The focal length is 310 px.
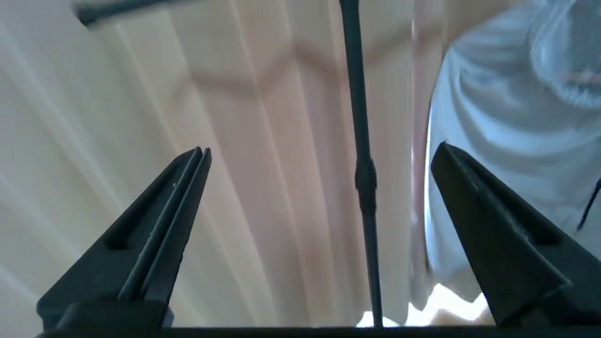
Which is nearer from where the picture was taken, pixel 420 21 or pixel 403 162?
pixel 420 21

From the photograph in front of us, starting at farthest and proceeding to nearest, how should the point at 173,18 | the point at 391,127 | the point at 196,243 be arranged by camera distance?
the point at 196,243, the point at 391,127, the point at 173,18

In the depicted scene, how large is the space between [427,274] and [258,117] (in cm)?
65.5

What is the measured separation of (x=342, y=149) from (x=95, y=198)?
1.842 feet

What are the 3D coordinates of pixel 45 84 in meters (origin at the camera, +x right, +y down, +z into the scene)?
(-0.433, -0.147, 0.539)

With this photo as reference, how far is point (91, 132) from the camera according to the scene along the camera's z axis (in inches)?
23.49

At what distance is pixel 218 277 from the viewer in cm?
89.3

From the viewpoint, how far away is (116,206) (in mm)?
697

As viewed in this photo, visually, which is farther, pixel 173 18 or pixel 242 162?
pixel 242 162

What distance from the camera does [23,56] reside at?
510 mm

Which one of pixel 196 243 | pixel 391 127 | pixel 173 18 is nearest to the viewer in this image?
pixel 173 18

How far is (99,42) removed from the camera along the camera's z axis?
518 mm

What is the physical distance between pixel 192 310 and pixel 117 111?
0.65 m

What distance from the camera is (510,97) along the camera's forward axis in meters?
0.47

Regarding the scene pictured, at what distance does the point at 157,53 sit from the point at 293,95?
0.811ft

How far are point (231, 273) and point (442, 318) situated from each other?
2.539ft

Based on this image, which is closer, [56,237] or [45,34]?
[45,34]

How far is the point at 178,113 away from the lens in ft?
1.93

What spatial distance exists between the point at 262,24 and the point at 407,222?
563 mm

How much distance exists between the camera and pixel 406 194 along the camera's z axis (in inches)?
28.39

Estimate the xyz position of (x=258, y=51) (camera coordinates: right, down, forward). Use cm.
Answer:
(-6.3, -21.7, 56.6)

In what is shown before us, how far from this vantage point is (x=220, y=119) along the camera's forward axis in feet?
1.95

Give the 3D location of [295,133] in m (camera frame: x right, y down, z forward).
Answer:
(0.004, -0.073, 0.642)
